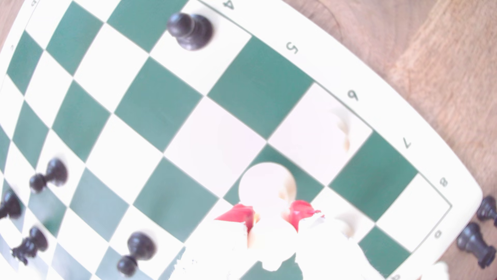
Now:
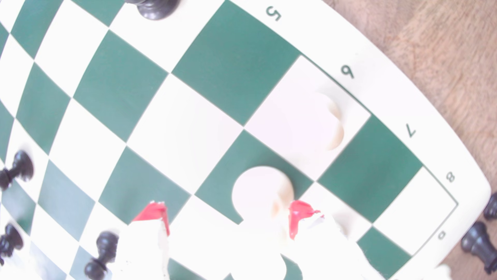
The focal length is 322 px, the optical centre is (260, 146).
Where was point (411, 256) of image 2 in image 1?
[410, 253]
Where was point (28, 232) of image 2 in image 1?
[55, 235]
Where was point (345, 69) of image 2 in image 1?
[351, 93]
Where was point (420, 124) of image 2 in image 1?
[416, 138]
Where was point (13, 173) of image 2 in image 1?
[47, 178]
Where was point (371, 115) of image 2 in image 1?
[373, 131]
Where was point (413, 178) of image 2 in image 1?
[410, 183]
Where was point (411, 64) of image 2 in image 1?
[407, 87]
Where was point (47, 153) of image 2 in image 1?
[84, 161]
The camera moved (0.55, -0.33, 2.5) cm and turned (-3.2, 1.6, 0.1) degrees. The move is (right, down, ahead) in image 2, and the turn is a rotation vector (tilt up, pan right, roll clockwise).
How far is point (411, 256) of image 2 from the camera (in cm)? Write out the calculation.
Same point in image 1: (410, 253)
Lens distortion: too large to triangulate
Estimated depth ~ 14.2 cm
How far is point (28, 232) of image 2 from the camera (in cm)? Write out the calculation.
Same point in image 1: (55, 235)
Lens distortion: too large to triangulate
Estimated depth ~ 14.7 cm
